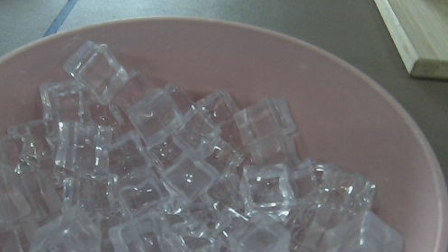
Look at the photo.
**Question:** Please work out how wide the ice at (94, 65) is. Report lengths in centimetres. Roughly is fine.
**Answer:** 3 centimeters

**Question:** If I'm looking through this camera, how far away is the ice at (94, 65), in centimetres? Roughly is fine.
**Answer:** 23 centimeters

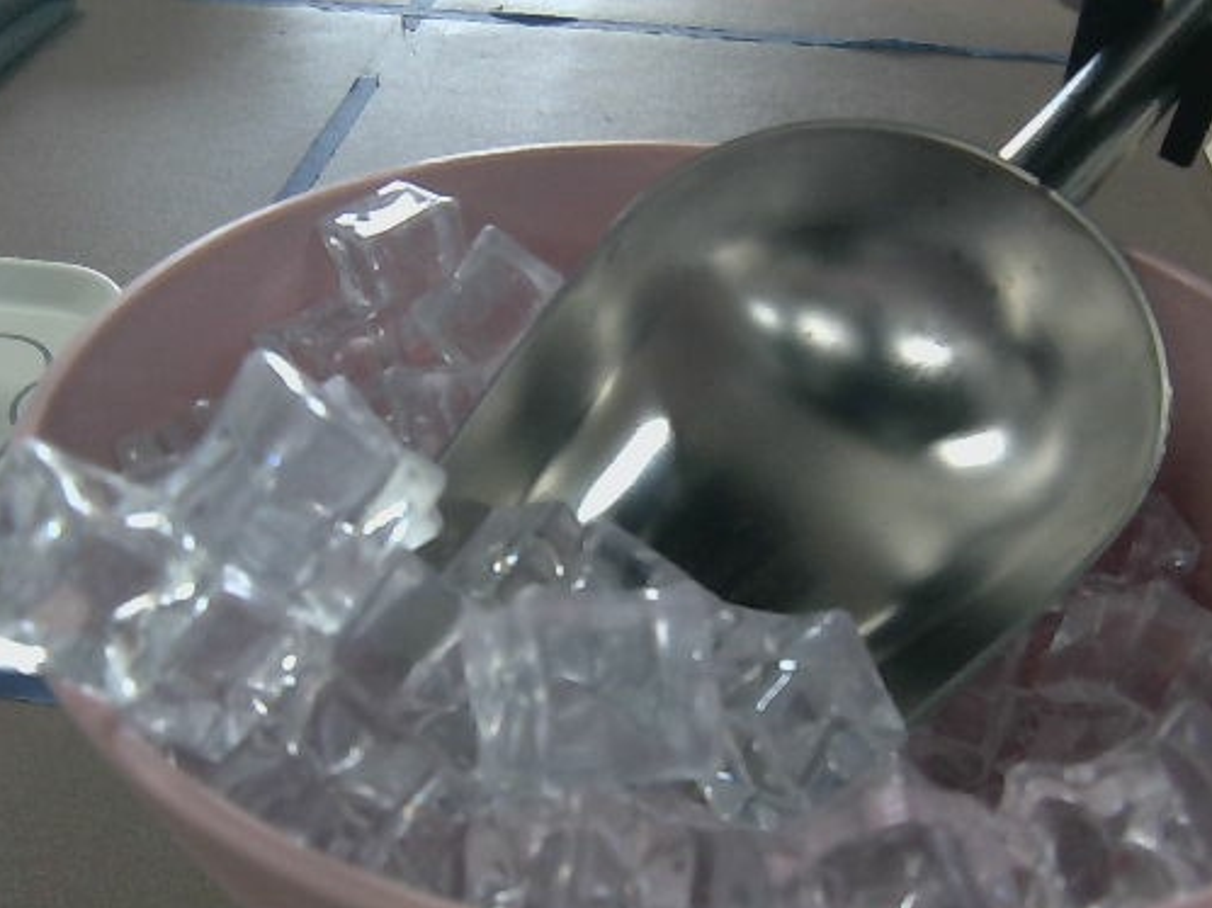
**Question:** If I'm looking through this camera, how far away is the ice at (397, 241), in centimetres? Roughly is fine.
**Answer:** 22 centimeters

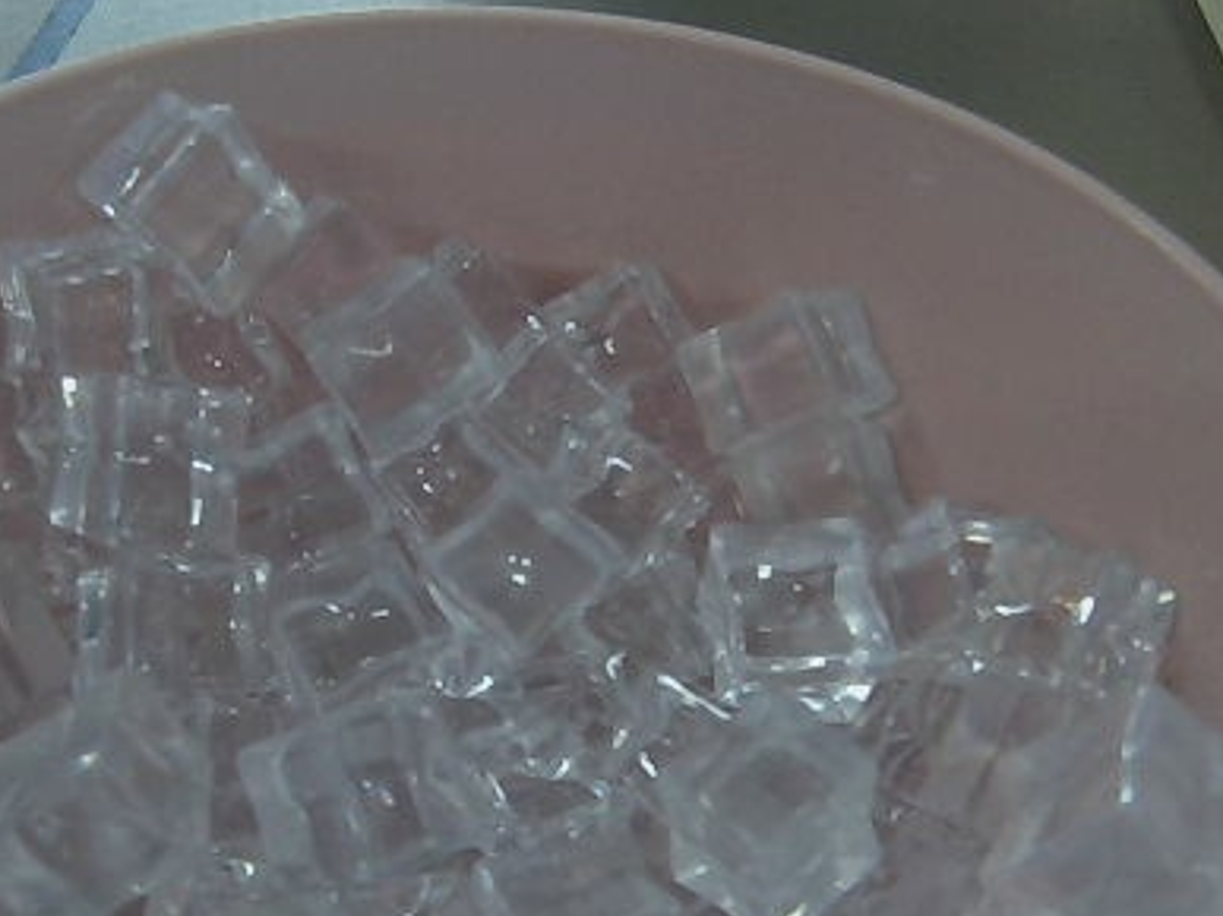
**Question:** If I'm looking through this camera, how far away is the ice at (181, 181), in centimetres? Roughly is fine.
**Answer:** 22 centimeters

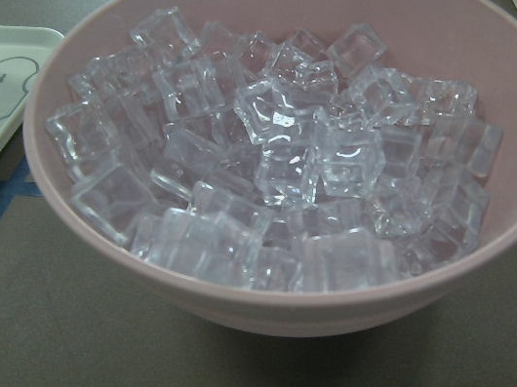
**Question:** If I'm looking through this camera, how far away is the ice at (359, 47), in centimetres? Roughly is fine.
**Answer:** 25 centimeters

